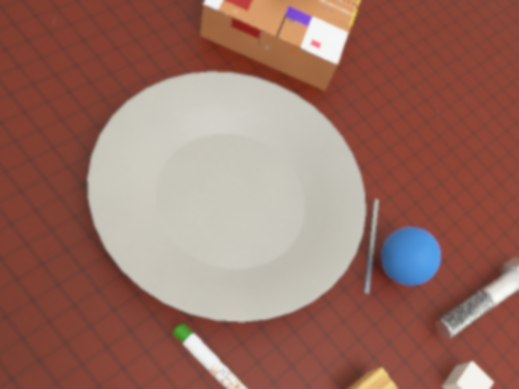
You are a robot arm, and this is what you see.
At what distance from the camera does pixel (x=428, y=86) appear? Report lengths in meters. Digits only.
0.474
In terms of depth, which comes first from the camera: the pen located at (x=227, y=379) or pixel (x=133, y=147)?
pen located at (x=227, y=379)
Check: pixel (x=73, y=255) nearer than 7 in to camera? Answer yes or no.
No
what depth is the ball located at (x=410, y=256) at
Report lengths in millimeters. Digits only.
347
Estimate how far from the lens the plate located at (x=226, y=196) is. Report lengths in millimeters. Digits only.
381
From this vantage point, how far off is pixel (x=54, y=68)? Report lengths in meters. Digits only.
0.405
